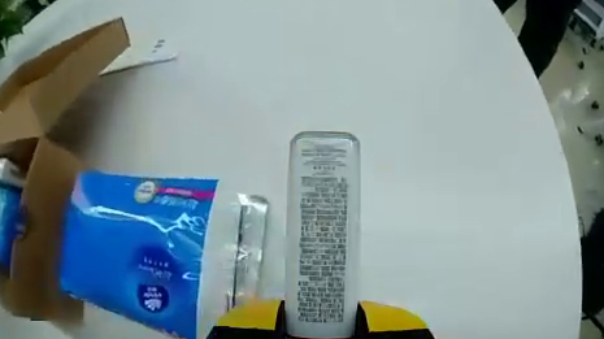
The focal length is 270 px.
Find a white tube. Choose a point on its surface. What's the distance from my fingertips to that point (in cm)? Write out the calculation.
Where the fingertips would meet: pixel (333, 293), depth ≈ 12.8 cm
White tube: pixel (324, 165), depth ≈ 10.2 cm
Ahead = object depth − fingertip depth = 10.2 − 12.8 = -2.6 cm
Right of the fingertips ≈ -0.6 cm
Down from the fingertips ≈ -6.1 cm
Distance = √(ahead² + right² + down²) = √((-2.6)² + (-0.6)² + (-6.1)²) = 6.7 cm
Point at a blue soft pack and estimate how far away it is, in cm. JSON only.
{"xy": [137, 230], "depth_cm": 13.6}
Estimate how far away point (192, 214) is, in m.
0.14
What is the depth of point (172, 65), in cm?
27.2
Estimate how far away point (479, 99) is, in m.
0.23
